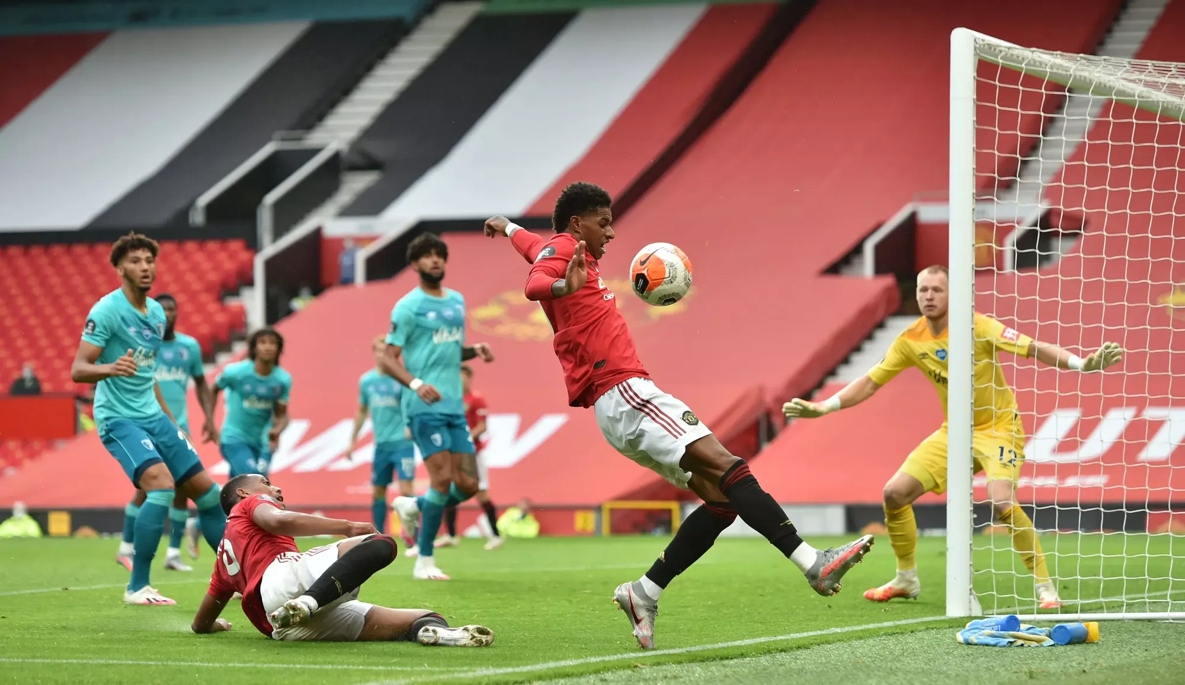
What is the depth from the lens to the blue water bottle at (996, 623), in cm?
1184.4
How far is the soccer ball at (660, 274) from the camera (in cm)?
1177.3
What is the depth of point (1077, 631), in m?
11.562
